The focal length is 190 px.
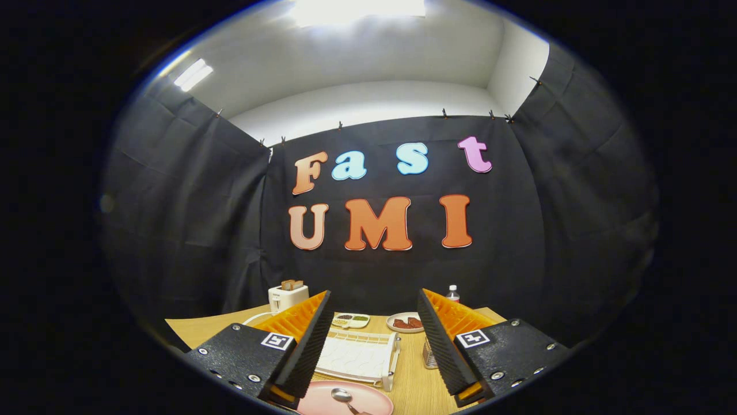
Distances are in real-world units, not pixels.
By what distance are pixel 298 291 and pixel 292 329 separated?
2.345 ft

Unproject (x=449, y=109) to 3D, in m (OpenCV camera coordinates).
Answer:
(0.634, -1.019, 1.260)

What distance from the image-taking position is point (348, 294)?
0.865m

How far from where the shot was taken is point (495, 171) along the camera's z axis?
898 millimetres

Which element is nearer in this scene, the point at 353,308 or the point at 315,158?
the point at 353,308

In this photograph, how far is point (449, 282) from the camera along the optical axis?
783 mm

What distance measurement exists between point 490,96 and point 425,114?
0.964m

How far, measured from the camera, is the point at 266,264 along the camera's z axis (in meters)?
1.016

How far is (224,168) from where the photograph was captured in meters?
0.882

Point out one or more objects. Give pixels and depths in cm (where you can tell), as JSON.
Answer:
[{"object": "white toaster", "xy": [288, 297], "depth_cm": 60.7}, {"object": "white two-part dish", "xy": [351, 321], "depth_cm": 65.2}, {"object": "wooden table", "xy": [411, 374]}, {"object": "small metal basket", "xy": [429, 356]}, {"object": "metal spoon", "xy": [344, 397]}, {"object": "water bottle", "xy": [452, 293]}]

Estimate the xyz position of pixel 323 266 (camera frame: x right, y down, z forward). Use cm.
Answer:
(-26.5, 31.3, 93.9)

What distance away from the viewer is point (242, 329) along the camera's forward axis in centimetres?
6.0

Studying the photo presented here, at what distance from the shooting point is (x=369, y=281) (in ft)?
2.839

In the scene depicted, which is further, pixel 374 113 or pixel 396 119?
pixel 374 113

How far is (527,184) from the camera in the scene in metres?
0.821

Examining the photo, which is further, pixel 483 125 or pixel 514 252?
pixel 483 125

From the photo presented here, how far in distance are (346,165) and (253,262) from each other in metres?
0.912

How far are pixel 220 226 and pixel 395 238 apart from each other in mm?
989
